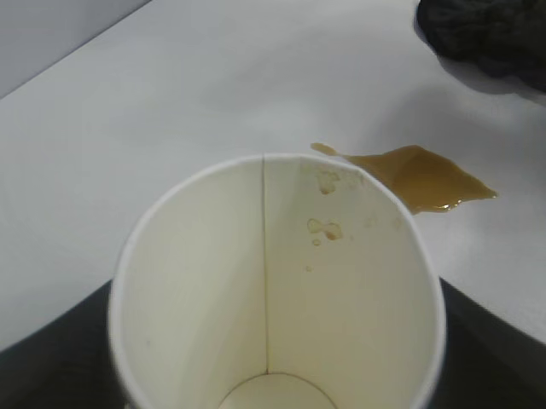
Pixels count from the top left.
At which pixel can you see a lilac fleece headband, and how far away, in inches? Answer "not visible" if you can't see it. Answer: not visible
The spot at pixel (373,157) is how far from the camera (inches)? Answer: 10.4 inches
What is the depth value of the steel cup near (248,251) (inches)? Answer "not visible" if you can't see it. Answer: not visible
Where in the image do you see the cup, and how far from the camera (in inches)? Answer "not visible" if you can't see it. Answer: (273,299), 5.7 inches
